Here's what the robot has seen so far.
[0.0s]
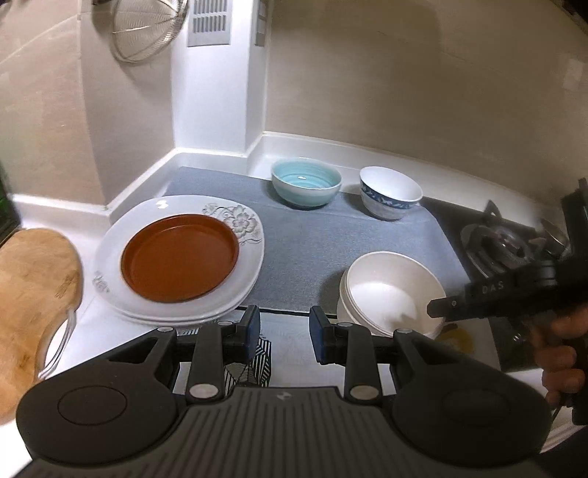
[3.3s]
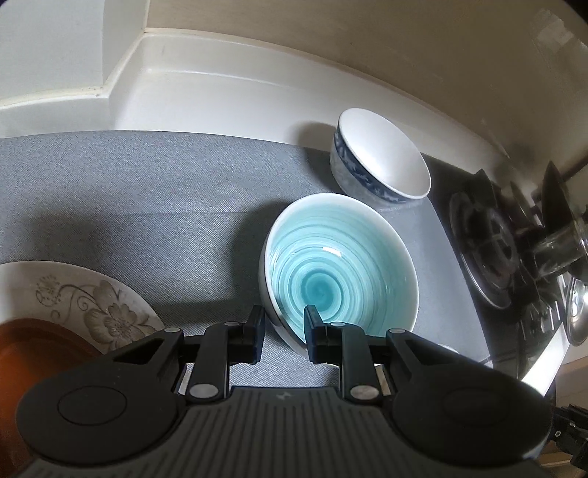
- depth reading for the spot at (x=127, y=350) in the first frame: 2.9 inches.
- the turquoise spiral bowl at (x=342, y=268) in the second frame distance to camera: 7.7 inches.
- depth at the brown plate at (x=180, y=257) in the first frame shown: 12.6 inches.
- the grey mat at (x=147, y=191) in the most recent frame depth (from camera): 7.5 inches.
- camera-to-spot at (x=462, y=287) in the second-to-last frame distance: 12.2 inches.
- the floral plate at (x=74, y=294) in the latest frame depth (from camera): 4.7 inches.
